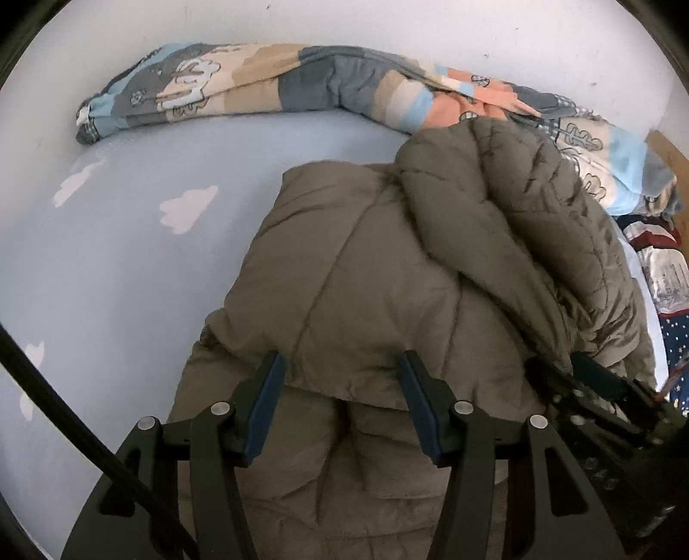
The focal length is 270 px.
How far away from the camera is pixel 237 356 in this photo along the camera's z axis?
0.453 feet

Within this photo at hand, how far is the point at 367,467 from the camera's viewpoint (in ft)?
0.359

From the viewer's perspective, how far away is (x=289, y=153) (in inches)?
13.43

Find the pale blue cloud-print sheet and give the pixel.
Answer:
[107,267]

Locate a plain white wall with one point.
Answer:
[387,26]

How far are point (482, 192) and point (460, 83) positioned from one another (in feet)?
1.350

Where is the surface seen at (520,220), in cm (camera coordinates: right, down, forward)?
(12.4, -4.7, 15.0)

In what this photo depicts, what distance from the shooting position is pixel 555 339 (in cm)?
11.6

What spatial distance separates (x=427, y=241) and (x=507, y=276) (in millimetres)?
52

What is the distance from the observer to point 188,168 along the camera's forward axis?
12.21 inches

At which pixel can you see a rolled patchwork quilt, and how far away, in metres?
[258,86], 0.369 metres

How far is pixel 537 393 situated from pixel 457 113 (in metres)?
0.450

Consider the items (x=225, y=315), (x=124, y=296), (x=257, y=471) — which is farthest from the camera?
(x=124, y=296)

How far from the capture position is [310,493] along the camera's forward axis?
11.2cm

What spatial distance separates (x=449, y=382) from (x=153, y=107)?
0.685m

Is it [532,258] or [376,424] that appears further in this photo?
[532,258]

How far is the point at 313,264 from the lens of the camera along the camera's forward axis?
143 millimetres

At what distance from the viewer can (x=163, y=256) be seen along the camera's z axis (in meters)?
0.223

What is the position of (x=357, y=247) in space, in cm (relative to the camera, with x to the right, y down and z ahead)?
(0.8, -2.3, 14.8)

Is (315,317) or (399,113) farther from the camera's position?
(399,113)
